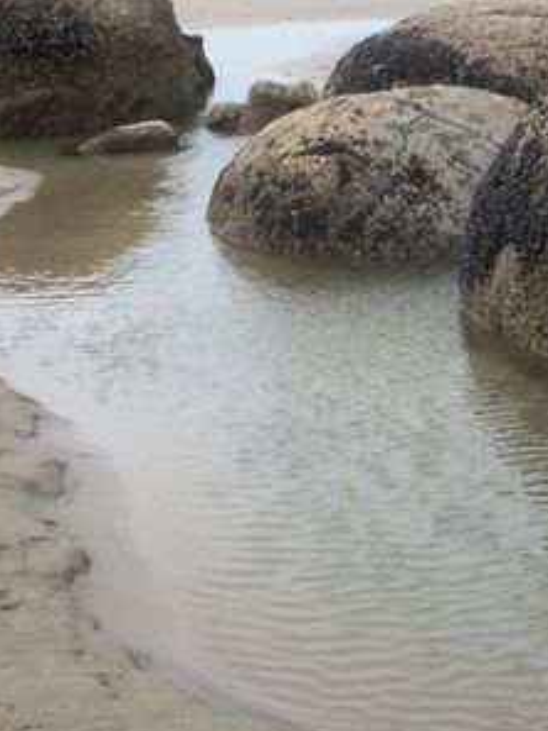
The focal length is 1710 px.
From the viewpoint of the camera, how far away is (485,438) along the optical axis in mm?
5568

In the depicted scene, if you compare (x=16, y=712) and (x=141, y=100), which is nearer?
(x=16, y=712)

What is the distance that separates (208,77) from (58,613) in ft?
38.2

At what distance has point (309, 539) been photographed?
470 cm

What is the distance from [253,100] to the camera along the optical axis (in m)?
13.1

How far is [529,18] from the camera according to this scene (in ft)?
37.9

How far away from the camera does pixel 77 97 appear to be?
13682 mm

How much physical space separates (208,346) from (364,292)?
1.22 meters

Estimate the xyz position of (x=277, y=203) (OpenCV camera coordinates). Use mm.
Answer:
(18, -828, 8722)

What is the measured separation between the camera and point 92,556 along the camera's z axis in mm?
4613

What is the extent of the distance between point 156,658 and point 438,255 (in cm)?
461

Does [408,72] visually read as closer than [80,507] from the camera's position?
No

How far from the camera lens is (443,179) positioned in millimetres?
8549

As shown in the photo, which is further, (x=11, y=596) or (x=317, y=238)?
(x=317, y=238)

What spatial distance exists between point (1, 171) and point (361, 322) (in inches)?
198

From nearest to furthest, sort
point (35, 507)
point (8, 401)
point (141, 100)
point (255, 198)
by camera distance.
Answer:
point (35, 507)
point (8, 401)
point (255, 198)
point (141, 100)

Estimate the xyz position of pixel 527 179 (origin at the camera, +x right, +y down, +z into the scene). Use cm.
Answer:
(100, -74, 668)

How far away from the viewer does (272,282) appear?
797 cm

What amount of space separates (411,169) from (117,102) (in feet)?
19.0

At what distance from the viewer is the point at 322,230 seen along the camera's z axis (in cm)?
855

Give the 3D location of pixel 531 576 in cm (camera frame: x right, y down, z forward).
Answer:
(66, 54, 440)

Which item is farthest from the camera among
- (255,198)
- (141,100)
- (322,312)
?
(141,100)

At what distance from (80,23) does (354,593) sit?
10229 mm
